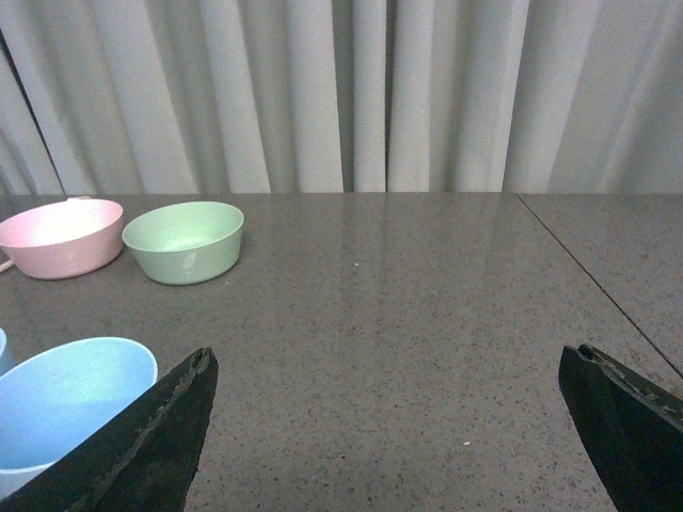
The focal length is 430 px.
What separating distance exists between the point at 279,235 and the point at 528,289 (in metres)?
0.28

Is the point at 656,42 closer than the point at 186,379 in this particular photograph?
No

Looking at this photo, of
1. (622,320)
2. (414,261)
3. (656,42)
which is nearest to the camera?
(622,320)

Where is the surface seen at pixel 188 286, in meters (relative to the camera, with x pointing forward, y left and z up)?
(0.412, 0.149, -0.025)

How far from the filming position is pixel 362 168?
623 millimetres

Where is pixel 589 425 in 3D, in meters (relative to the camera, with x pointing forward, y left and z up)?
(0.090, -0.053, -0.035)

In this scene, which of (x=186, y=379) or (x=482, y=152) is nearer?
(x=186, y=379)

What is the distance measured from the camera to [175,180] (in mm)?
634

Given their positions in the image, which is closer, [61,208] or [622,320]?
[622,320]

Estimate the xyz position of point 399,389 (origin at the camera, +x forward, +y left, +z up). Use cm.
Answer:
(29.5, -4.0, -8.9)

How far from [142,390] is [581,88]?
63.3 cm

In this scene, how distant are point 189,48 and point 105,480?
61.2 cm

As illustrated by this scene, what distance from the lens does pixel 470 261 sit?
1.478 ft

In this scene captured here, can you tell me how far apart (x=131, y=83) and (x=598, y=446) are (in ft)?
2.09

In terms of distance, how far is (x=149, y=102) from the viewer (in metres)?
0.57

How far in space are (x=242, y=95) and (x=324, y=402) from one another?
437 millimetres

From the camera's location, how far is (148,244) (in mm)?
450

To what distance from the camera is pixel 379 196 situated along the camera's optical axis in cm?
61.6

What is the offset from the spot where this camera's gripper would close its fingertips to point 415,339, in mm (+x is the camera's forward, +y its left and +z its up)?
(241, -51, -41)

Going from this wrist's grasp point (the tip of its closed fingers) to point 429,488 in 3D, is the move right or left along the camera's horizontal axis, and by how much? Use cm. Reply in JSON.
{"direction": "right", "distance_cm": 4.0}

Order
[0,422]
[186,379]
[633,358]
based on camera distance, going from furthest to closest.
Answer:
[633,358] → [0,422] → [186,379]

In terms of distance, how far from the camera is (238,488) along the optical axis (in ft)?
0.77

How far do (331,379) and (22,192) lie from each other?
632mm

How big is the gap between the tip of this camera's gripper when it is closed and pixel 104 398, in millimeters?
195

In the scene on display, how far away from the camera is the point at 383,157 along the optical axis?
61.9cm

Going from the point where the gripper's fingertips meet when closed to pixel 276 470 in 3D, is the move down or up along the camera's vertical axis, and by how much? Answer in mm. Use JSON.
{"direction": "down", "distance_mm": 98}

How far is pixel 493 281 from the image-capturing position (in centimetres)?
41.6
